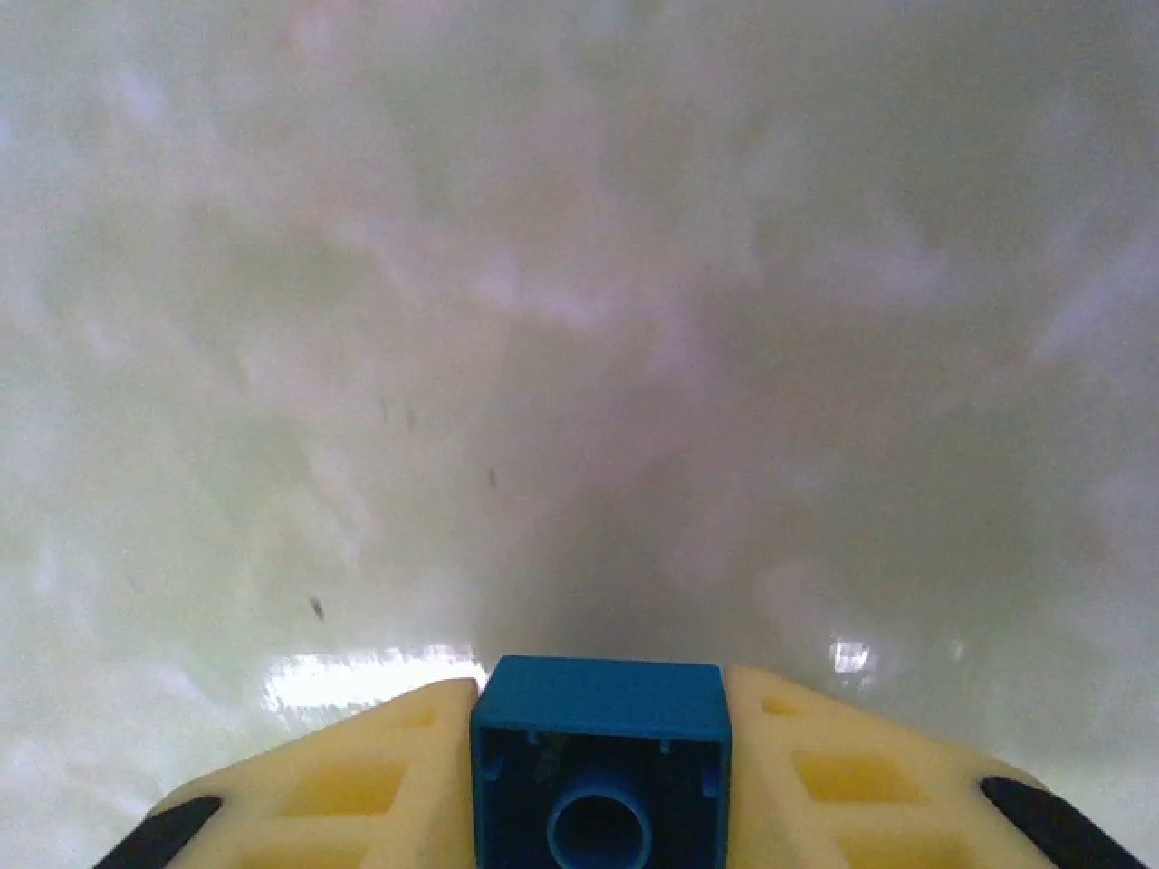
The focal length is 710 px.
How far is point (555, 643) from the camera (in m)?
0.118
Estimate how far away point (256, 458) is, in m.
0.121
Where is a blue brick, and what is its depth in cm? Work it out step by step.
Location: (602, 759)
Opposite edges: (473, 762), (728, 762)
Apparent size = 728 − 473 = 255 px
Physical size ≈ 2.9 cm
Distance from the camera = focal length × physical size ÷ apparent size = 710 × 2.9 ÷ 255 = 8.1 cm
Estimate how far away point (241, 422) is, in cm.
12.0
